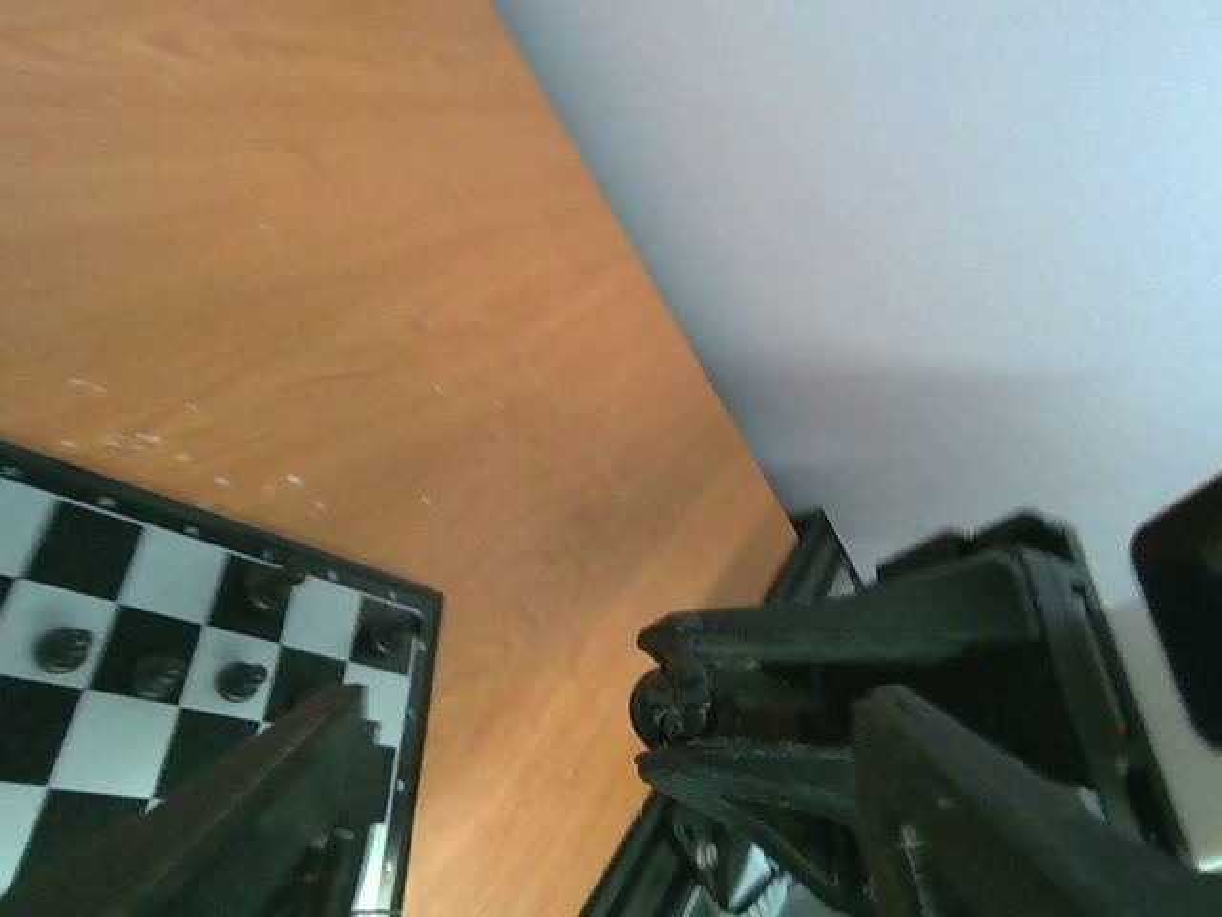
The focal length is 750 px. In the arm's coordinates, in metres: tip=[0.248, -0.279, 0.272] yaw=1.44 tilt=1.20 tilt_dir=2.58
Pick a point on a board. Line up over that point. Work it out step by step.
Board: at (159, 577)
Where the gripper would land: (65, 855)
Offset right in the picture ≈ -0.002 m
Offset up in the picture ≈ 0.095 m
Picture right, in the arm's axes = (cos(yaw), sin(yaw)) = (cos(1.44), sin(1.44)) = (0.130, 0.991)
Picture up, in the arm's axes = (-sin(yaw), cos(yaw)) = (-0.991, 0.130)
Move = offset right × picture right + offset up × picture up = -0.002 × (0.130, 0.991) + 0.095 × (-0.991, 0.130) = (-0.094, 0.010) m
New position = tip + move = (0.248, -0.279) + (-0.094, 0.010) = (0.154, -0.269) m
Distance to move = √((-0.094)² + 0.010²) = 0.095 m
Lined up already (within 0.02 m)? 0.095 ≥ 0.02, so no
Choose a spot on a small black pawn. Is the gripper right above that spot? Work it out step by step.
Small black pawn: at (239, 679)
Where the gripper would land: (65, 855)
Offset right in the picture ≈ 0.037 m
Offset up in the picture ≈ 0.063 m
Picture right, in the arm's axes = (cos(yaw), sin(yaw)) = (cos(1.44), sin(1.44)) = (0.130, 0.991)
Picture up, in the arm's axes = (-sin(yaw), cos(yaw)) = (-0.991, 0.130)
Move = offset right × picture right + offset up × picture up = 0.037 × (0.130, 0.991) + 0.063 × (-0.991, 0.130) = (-0.058, 0.045) m
New position = tip + move = (0.248, -0.279) + (-0.058, 0.045) = (0.190, -0.234) m
Distance to move = √((-0.058)² + 0.045²) = 0.073 m
Lined up (within 0.02 m)? 0.073 ≥ 0.02, so no
